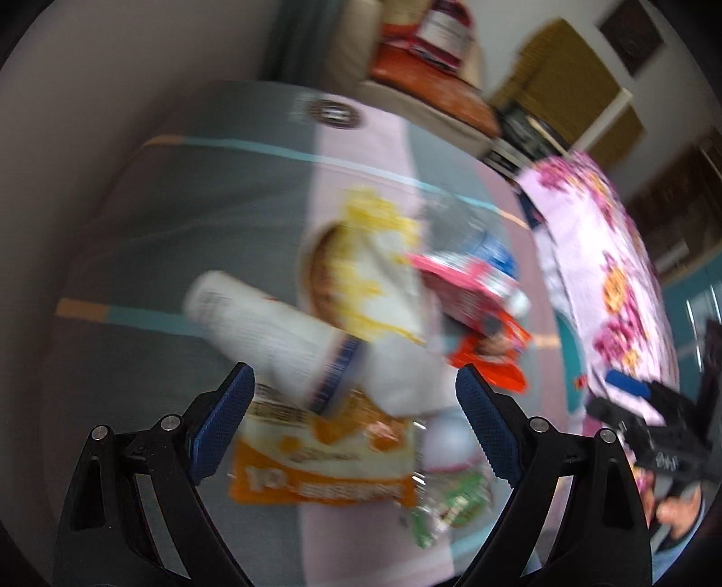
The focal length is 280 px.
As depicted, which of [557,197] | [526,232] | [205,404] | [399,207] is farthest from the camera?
[557,197]

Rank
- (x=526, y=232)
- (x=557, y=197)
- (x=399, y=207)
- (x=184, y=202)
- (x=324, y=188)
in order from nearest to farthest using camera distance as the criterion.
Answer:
1. (x=184, y=202)
2. (x=324, y=188)
3. (x=399, y=207)
4. (x=526, y=232)
5. (x=557, y=197)

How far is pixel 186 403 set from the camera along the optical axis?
154 mm

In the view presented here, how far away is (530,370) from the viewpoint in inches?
11.11

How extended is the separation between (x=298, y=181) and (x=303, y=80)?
33.51 inches

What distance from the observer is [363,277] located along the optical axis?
21.9 centimetres

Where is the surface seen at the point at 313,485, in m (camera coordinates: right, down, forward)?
(-0.025, 0.121, 0.144)

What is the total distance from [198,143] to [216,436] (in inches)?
11.66

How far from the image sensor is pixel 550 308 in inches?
13.88

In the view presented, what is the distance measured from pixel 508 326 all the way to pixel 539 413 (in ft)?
0.454

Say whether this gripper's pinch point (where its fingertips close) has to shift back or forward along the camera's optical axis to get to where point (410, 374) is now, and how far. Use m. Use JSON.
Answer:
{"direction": "forward", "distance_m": 0.056}

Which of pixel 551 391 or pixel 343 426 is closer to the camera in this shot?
pixel 343 426

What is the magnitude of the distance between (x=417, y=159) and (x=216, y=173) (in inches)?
10.70

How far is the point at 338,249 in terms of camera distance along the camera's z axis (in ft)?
0.711

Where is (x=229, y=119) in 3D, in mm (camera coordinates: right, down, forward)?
(-153, -216, 268)

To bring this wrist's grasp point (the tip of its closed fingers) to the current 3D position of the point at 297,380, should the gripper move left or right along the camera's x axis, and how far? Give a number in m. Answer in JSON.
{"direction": "left", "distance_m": 0.028}

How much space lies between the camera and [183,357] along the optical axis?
0.165 metres

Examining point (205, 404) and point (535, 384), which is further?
point (535, 384)

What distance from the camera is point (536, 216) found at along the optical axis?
2.336 feet

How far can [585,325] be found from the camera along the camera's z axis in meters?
0.512

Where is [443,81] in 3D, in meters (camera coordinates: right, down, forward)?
(0.395, -0.925, 0.900)

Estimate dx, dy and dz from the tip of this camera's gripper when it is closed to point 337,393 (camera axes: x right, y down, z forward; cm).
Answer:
(-0.8, 1.6, 0.4)

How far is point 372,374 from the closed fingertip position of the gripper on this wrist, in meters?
0.046

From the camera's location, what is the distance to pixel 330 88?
84.3 cm

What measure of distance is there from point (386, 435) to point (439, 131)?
1.184 m

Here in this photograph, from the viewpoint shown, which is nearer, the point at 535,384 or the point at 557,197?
the point at 535,384

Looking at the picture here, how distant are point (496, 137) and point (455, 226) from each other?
112.0cm
